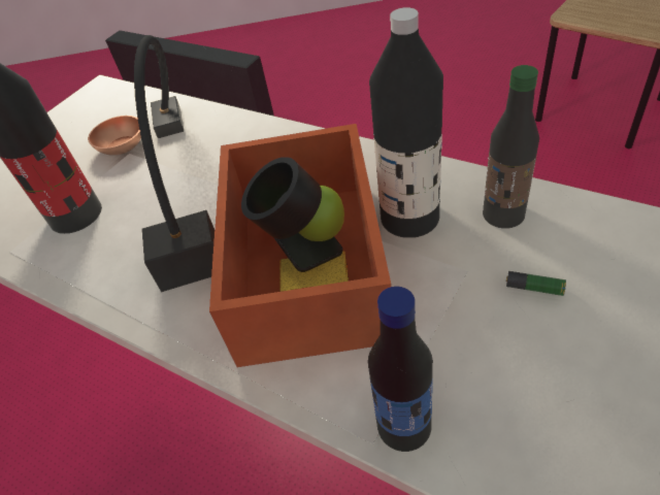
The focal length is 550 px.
Operator: For this image, determine the depth of the battery at pixel (536, 283). Measure in centimeters.
Robot: 69.4cm
Operator: What depth would a depth sensor at the camera report for the bottle at pixel (400, 373), in centimeters?
Robot: 48.0cm
Operator: Report the point-to-point distance between pixel (384, 180) and the battery at pixel (536, 283). Measure in centimeters.
Robot: 23.6cm
Operator: Who's farther from the camera here, pixel (373, 252) or pixel (109, 363)?
Robot: pixel (109, 363)
Operator: Tell me if pixel (283, 170) is nearer to the camera than 40cm. Reply YES or NO.
Robot: NO
Operator: Depth comparison between pixel (374, 257) and pixel (384, 180): which is farther?
Robot: pixel (384, 180)
